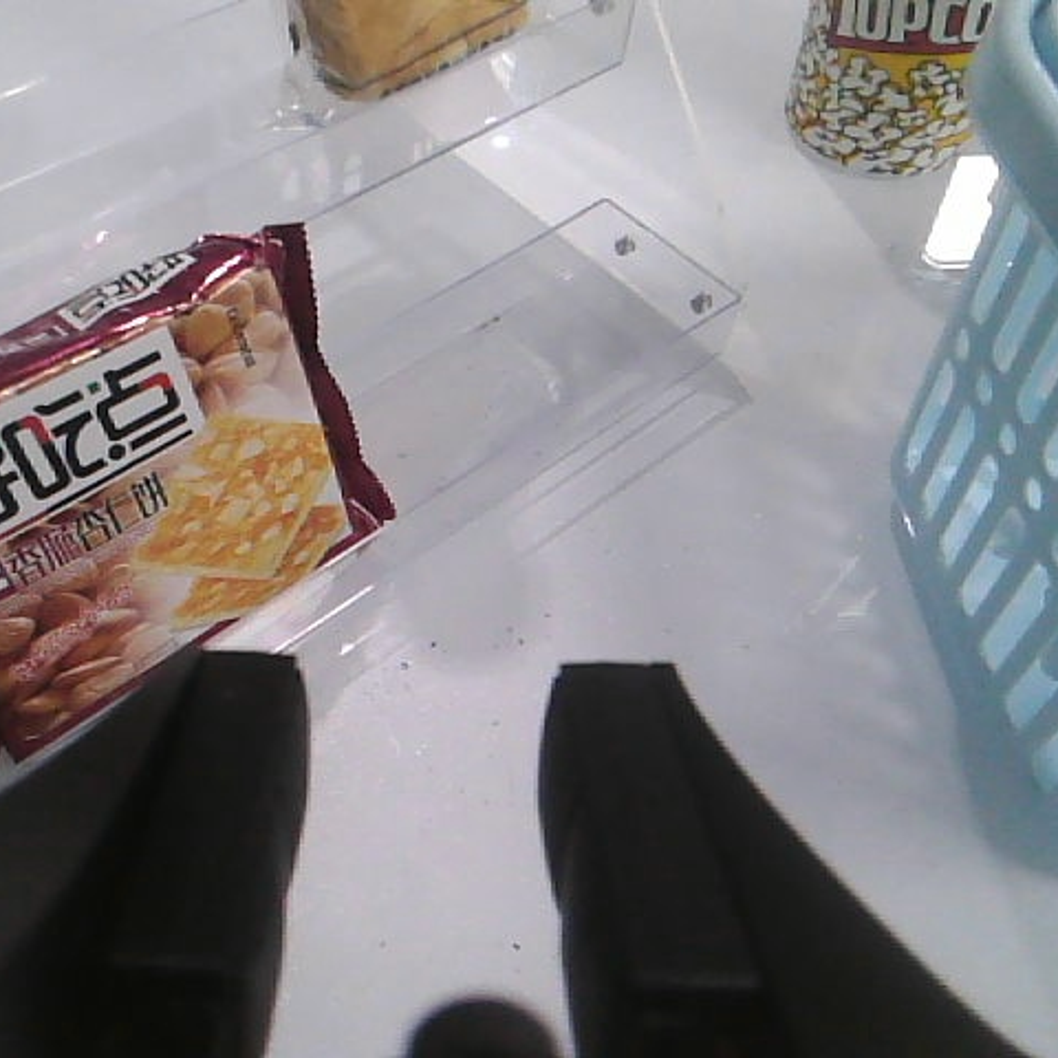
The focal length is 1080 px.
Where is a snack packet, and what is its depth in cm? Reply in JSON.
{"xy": [95, 486], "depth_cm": 29.3}
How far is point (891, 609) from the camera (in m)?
0.380
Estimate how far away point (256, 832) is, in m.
0.087
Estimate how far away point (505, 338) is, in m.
0.458
